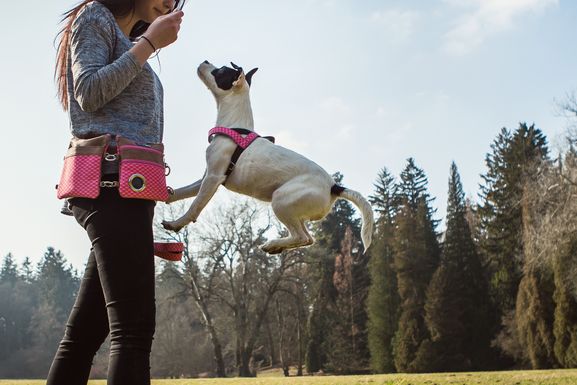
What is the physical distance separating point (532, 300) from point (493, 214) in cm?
972

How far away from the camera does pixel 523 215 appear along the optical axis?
2708 centimetres

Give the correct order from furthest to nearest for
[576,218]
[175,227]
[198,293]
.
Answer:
[198,293], [576,218], [175,227]

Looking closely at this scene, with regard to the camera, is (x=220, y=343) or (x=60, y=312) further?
(x=60, y=312)

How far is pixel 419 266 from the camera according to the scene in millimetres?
32827

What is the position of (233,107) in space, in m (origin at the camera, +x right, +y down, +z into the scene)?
(-0.30, -0.46, 2.93)

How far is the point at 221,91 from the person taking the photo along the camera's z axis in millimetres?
2943

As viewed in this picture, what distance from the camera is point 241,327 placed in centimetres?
2996

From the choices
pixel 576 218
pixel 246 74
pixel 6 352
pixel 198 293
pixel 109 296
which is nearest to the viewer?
pixel 109 296

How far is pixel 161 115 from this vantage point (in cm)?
254

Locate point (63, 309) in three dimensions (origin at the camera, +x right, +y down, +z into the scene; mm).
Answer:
(-25296, 13109, 60105)

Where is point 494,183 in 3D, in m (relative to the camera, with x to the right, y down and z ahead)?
(13.44, -0.63, 37.42)

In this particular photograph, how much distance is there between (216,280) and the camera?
3196cm

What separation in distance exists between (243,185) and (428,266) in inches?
1253

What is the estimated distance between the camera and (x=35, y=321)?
56.2 metres

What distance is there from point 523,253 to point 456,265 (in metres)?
3.62

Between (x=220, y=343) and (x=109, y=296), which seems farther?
(x=220, y=343)

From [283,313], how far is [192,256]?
13.5m

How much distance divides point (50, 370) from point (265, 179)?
126 cm

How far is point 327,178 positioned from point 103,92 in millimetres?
1160

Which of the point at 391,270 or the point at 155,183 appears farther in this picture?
the point at 391,270

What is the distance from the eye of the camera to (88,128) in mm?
2264

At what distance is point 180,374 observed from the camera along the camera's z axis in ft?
132
